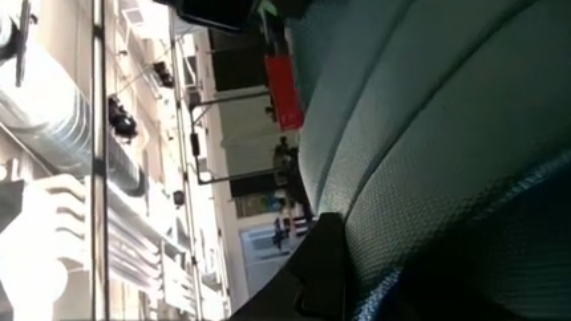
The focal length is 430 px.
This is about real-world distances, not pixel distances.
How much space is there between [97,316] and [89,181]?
1.24 meters

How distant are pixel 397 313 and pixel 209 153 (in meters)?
4.60

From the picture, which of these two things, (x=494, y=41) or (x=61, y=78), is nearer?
(x=494, y=41)

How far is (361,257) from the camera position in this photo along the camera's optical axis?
0.274ft

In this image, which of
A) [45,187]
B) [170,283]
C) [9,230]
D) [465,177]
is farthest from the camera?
[170,283]

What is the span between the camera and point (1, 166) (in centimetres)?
321.4

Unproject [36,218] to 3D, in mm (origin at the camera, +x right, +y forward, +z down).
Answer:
(-1509, 2718, 352)

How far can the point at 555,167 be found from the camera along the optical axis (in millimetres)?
65

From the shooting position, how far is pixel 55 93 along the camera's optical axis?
3.28m

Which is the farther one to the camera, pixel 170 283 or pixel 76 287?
pixel 170 283

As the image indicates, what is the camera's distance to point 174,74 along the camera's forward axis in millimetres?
4723

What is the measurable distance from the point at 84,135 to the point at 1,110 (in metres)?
0.61

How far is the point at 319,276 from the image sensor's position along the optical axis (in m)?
0.07

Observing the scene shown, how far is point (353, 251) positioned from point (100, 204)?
3459mm

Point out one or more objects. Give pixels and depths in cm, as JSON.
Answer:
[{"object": "strap", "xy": [461, 77], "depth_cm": 7.9}]

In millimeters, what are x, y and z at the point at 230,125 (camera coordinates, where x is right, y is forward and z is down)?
(-553, 4450, -358)

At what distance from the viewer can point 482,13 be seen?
78mm

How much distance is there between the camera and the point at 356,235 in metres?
0.09
